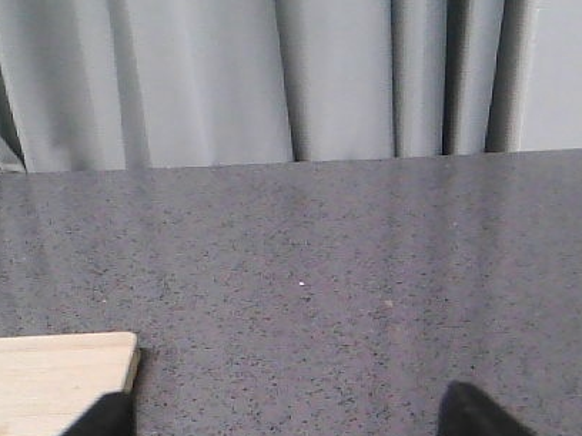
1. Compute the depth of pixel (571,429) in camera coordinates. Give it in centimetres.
40.1 cm
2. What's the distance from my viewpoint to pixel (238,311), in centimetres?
52.1 cm
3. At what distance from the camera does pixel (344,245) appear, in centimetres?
59.9 cm
